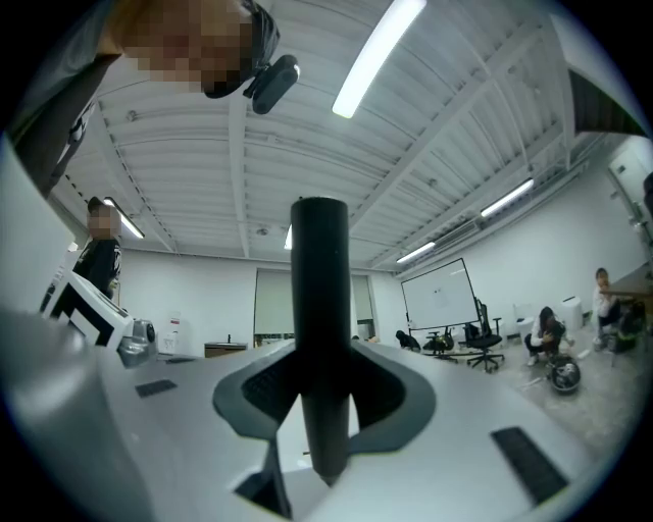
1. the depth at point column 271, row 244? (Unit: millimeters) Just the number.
3303
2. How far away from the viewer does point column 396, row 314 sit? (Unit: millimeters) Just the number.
4500
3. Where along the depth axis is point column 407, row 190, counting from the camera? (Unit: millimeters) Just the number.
2104
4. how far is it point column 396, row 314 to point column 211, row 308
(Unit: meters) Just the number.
4.984
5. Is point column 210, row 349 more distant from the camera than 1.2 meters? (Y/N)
Y
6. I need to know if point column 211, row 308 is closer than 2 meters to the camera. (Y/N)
N
